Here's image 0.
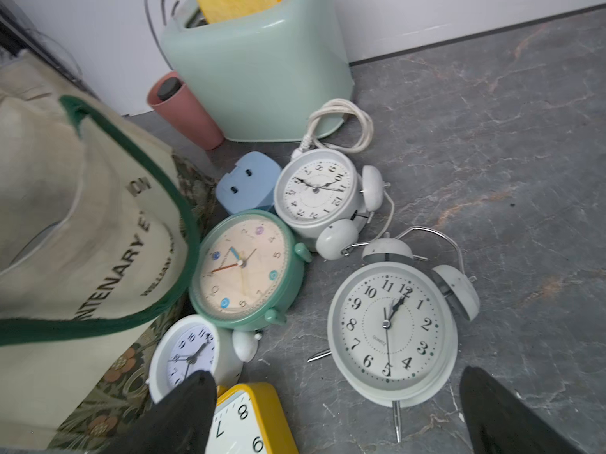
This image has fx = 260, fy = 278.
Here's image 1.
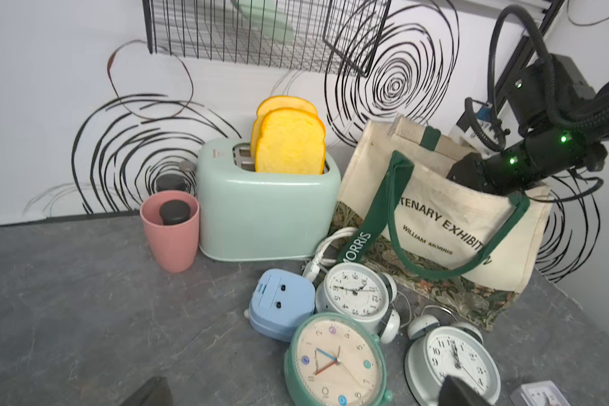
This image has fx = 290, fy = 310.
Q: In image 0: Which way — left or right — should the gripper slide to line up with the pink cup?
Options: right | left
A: left
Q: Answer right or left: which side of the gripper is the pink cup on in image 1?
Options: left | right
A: left
